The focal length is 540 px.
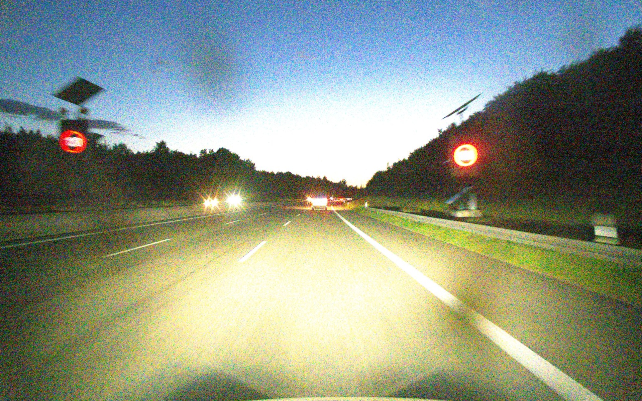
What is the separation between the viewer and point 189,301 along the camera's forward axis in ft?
26.2

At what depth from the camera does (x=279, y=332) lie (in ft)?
20.4

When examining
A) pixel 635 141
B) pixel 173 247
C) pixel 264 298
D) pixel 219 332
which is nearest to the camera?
pixel 219 332

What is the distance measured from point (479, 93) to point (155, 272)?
19130 mm

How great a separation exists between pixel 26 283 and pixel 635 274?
1041cm

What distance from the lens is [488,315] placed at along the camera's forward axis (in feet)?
24.1

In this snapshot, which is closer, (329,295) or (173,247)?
(329,295)

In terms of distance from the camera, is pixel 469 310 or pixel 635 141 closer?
pixel 469 310

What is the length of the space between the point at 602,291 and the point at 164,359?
7669 millimetres

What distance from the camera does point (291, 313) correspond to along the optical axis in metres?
7.29

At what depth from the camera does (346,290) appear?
909cm

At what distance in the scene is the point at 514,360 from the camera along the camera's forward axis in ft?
16.9

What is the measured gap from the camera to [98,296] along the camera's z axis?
27.2ft

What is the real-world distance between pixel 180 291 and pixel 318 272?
3.37 metres

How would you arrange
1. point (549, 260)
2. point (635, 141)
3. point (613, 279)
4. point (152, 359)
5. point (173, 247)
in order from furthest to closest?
point (635, 141), point (173, 247), point (549, 260), point (613, 279), point (152, 359)

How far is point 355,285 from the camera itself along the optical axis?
970 cm

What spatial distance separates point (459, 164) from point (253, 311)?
2063 centimetres

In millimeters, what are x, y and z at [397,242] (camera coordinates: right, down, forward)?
(2576, 1571, 19642)

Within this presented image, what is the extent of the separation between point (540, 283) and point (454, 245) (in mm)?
8416

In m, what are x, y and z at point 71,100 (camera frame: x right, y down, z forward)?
(-12.44, -4.48, 26.30)

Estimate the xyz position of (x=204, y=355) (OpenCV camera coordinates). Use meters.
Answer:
(-1.24, 1.53, 5.50)

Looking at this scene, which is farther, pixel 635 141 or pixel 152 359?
pixel 635 141

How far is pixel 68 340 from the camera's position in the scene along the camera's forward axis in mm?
5765
